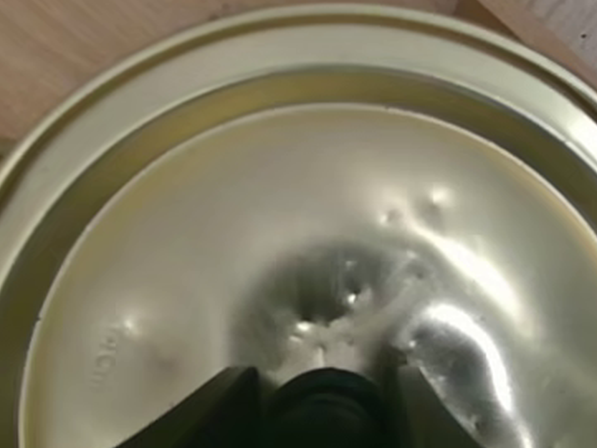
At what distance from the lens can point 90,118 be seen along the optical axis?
14.1cm

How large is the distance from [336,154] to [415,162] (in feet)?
0.06

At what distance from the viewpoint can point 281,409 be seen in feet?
0.40

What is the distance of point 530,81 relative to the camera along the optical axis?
12.6cm

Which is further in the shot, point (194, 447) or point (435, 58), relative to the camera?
point (435, 58)

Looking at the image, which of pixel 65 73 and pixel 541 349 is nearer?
pixel 541 349

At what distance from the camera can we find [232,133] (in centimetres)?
14.3

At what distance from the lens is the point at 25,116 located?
0.717 ft

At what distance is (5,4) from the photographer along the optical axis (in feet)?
0.72

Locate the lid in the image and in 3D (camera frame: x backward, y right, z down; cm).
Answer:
(563, 253), at (-13.1, 5.7, 0.6)

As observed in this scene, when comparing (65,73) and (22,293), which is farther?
(65,73)

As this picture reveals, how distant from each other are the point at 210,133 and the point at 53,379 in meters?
0.06

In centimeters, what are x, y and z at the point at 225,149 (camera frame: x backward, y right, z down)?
(-14.3, -1.5, -1.6)

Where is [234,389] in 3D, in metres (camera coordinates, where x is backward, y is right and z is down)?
(-0.121, -0.011, 0.030)

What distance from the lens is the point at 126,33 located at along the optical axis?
0.22 m

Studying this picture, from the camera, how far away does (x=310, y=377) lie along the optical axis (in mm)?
128

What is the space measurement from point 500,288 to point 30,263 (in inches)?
3.86
